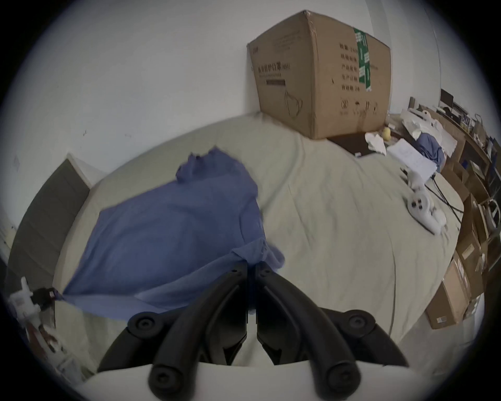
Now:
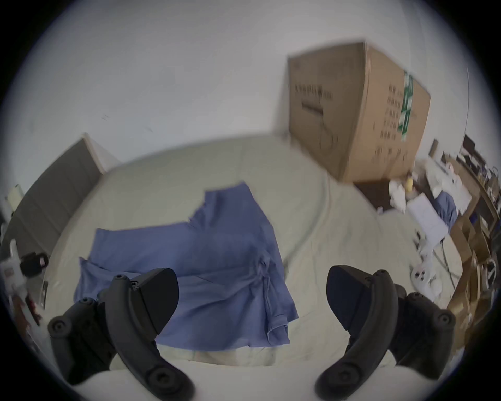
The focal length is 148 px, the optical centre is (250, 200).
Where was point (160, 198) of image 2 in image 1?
[145, 186]
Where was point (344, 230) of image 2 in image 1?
[323, 174]
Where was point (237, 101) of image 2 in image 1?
[206, 91]
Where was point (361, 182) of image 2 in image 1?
[335, 136]
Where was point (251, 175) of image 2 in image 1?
[226, 149]
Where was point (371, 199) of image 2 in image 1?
[347, 148]
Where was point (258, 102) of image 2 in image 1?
[226, 89]
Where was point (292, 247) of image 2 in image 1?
[271, 194]
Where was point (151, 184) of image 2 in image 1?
[136, 178]
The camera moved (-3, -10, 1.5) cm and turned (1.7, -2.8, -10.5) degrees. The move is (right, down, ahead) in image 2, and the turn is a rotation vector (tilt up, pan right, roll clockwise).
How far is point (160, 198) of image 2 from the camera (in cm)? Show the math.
Same point in image 1: (145, 186)
Lens distortion: too large to triangulate
Depth by eye: about 47.9 cm
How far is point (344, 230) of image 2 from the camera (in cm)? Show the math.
Same point in image 1: (323, 174)
Lens distortion: too large to triangulate
Depth by eye: about 33.7 cm
